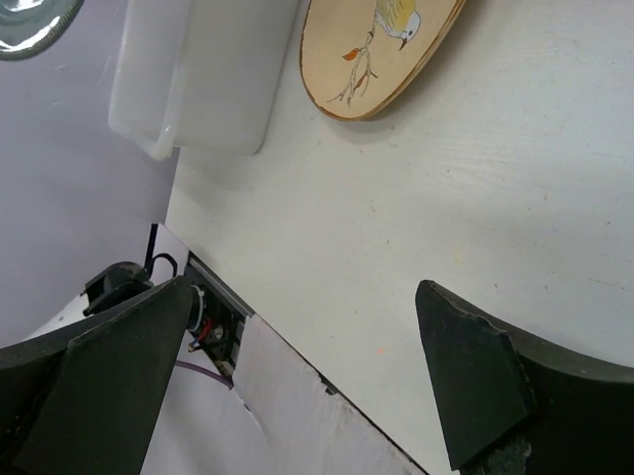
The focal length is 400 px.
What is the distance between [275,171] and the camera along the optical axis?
1.553 feet

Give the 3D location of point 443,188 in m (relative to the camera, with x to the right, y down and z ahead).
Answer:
(0.089, -0.034, 0.280)

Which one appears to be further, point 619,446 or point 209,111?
point 209,111

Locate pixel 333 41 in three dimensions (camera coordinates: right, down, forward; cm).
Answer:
(1.6, -18.9, 38.5)

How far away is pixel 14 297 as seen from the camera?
0.730 m

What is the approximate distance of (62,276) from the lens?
0.763 m

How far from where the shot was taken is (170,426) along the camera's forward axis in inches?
26.32

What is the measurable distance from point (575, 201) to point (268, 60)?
1.220 feet

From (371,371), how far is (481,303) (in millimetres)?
109

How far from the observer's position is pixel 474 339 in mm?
93

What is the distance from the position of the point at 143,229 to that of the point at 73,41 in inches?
13.86

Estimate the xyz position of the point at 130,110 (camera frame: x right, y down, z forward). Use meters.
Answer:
(-0.326, -0.221, 0.699)

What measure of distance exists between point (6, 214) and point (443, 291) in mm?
808

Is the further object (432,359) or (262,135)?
(262,135)

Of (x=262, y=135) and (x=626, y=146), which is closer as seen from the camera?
(x=626, y=146)

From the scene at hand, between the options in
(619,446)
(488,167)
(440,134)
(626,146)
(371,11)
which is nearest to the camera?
(619,446)

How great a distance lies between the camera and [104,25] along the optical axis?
69.1 centimetres

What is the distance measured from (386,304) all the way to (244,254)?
0.248 meters

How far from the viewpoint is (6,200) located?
2.244 feet

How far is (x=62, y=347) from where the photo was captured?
80mm

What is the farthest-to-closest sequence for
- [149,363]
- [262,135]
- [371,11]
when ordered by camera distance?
[262,135]
[371,11]
[149,363]

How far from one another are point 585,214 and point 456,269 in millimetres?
82

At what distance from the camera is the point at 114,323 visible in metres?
0.095
